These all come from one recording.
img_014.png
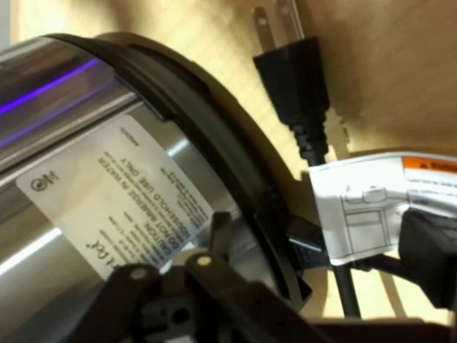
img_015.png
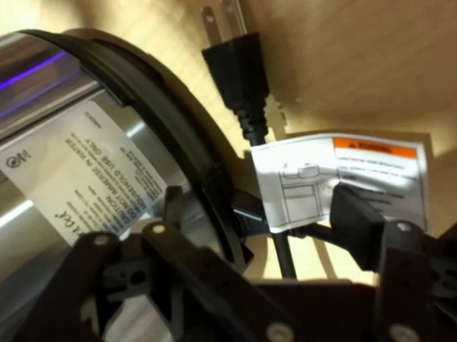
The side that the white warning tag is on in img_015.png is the right.
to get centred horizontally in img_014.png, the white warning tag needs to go left.
